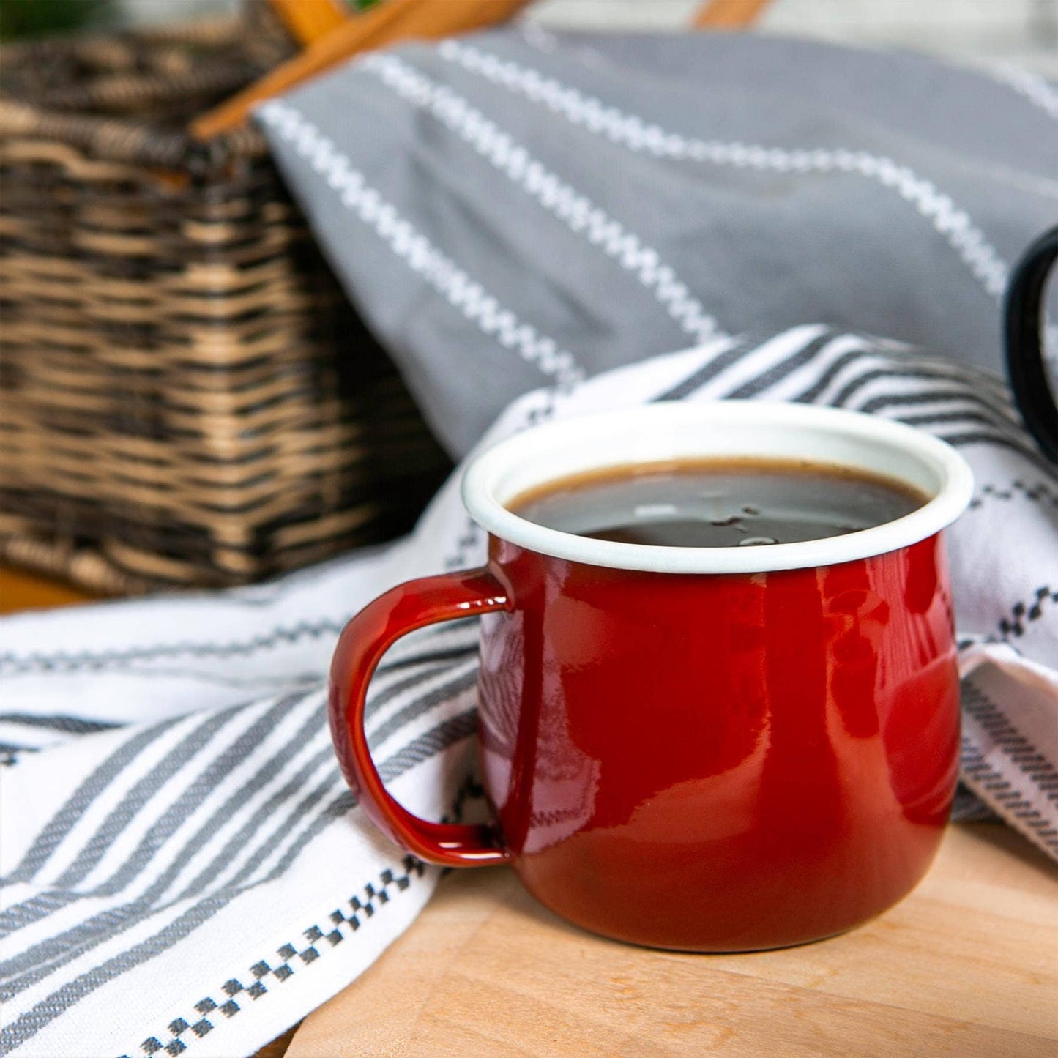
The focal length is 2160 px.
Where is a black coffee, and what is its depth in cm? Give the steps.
Position in the image: (717, 504)
Endpoints: (508, 504), (927, 497)
Apparent span = sqrt((927 - 508)^2 + (504 - 497)^2) = 419 px
Physical span ≈ 7.8 cm
Depth = focal length * physical span / apparent span = 2160 * 7.8 / 419 = 40.2 cm
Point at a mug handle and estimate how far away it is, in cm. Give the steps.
Position in the image: (354, 695)
Endpoints: (403, 585), (411, 851)
Apparent span = sqrt((411 - 403)^2 + (851 - 585)^2) = 266 px
Physical span ≈ 4.7 cm
Depth = focal length * physical span / apparent span = 2160 * 4.7 / 266 = 38.2 cm
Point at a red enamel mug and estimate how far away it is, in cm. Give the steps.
Position in the image: (695, 692)
Endpoints: (335, 729), (955, 665)
Apparent span = sqrt((955 - 335)^2 + (729 - 665)^2) = 623 px
Physical span ≈ 10.7 cm
Depth = focal length * physical span / apparent span = 2160 * 10.7 / 623 = 37.1 cm
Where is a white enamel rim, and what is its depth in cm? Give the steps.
Position in the image: (708, 444)
Endpoints: (463, 482), (970, 473)
Apparent span = sqrt((970 - 463)^2 + (482 - 473)^2) = 507 px
Physical span ≈ 9.6 cm
Depth = focal length * physical span / apparent span = 2160 * 9.6 / 507 = 40.9 cm
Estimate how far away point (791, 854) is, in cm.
36.8
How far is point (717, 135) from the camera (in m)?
0.54
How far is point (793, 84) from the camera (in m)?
0.60
